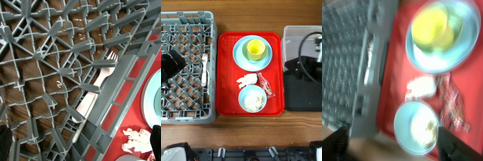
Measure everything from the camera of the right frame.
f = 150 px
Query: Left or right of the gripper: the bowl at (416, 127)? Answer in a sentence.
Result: The bowl at (416, 127) lies to the gripper's right.
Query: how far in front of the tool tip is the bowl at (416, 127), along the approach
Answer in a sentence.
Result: The approach depth from the fingertips to the bowl at (416, 127) is about 0.213 m.
